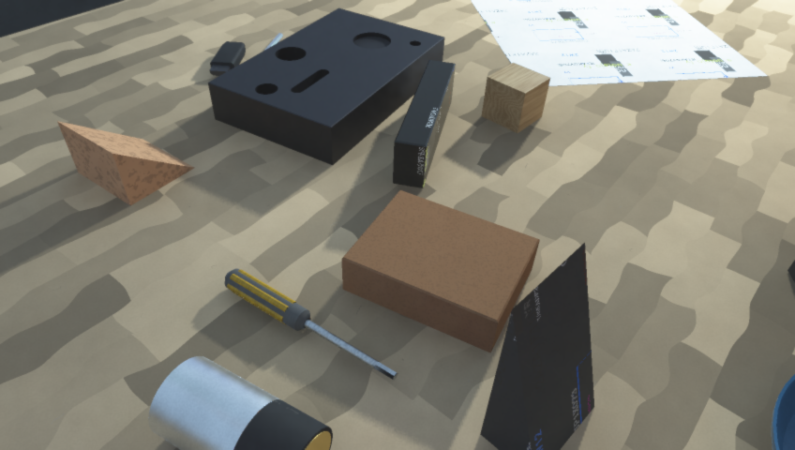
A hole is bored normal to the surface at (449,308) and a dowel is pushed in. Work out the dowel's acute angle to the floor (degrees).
approx. 1°
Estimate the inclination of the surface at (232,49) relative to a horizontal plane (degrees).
approx. 1°
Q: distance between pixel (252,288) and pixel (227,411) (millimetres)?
approx. 81 mm
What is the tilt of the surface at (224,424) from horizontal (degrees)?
approx. 23°
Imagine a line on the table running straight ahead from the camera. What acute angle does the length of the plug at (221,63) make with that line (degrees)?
approx. 2°
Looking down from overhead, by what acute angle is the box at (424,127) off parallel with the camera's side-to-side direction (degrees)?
approx. 77°
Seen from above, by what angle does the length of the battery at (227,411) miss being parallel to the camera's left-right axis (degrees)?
approx. 29°
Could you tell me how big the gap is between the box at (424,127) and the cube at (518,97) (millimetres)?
approx. 24 mm
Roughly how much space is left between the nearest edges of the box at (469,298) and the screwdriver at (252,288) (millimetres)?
approx. 24 mm
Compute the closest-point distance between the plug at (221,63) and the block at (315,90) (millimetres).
approx. 31 mm
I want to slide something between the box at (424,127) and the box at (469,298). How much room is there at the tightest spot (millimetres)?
approx. 32 mm
